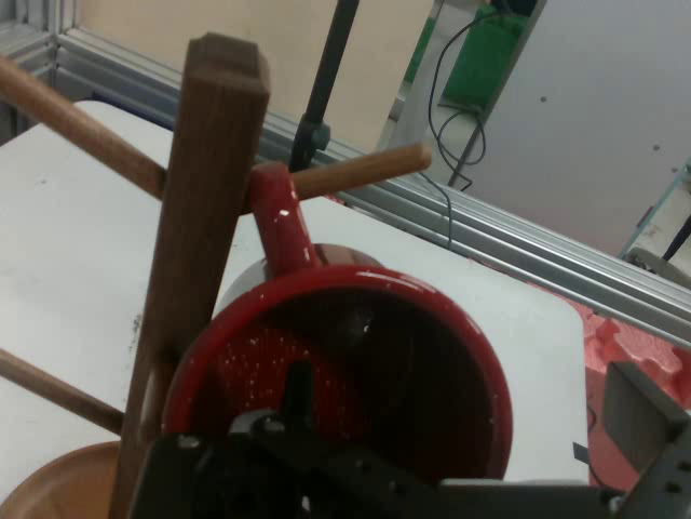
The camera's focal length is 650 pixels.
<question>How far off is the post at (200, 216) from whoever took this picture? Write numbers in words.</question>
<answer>one hundred eighty-eight millimetres</answer>
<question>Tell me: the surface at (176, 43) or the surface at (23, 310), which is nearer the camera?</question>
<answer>the surface at (23, 310)</answer>
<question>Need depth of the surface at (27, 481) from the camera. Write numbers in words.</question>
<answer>three hundred sixty-eight millimetres</answer>
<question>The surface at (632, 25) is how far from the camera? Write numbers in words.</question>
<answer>nine hundred eleven millimetres</answer>
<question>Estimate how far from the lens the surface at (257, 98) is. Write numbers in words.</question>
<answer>one hundred sixty-six millimetres</answer>
